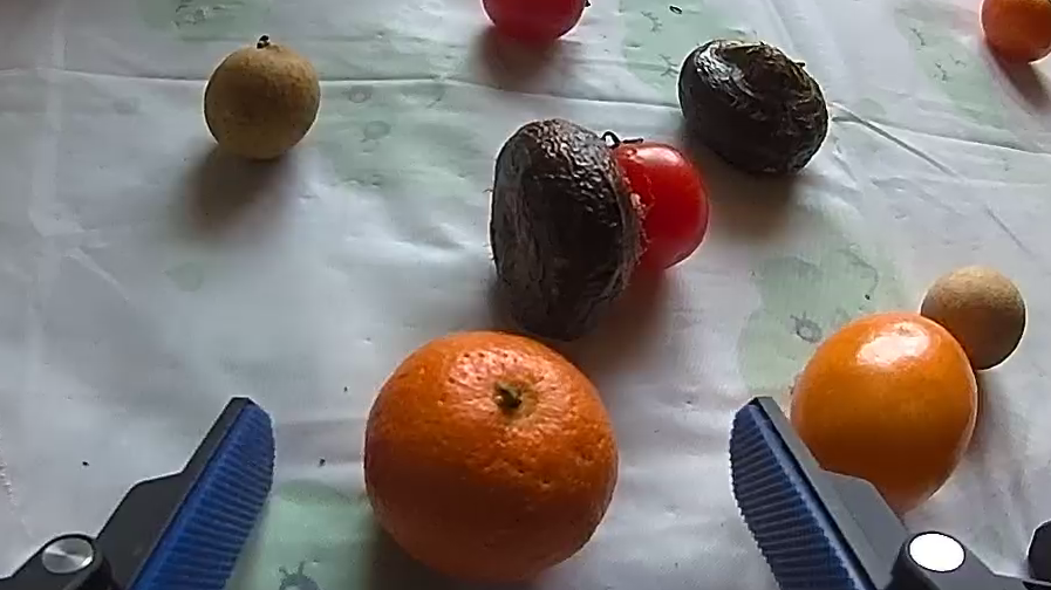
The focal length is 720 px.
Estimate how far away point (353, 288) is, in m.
0.144
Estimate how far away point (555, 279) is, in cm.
12.4
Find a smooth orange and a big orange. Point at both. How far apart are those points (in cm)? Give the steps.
Smooth orange: at (885, 407), depth ~ 10.7 cm
Big orange: at (488, 460), depth ~ 9.4 cm
Difference in the image plane ~ 6.7 cm
Depth difference = 10.7 - 9.4 = 1.3 cm
Straight-line distance = sqrt(difference in the image plane**2 + depth difference**2) = sqrt(6.7**2 + 1.3**2) = 6.8 cm
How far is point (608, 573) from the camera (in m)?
0.114
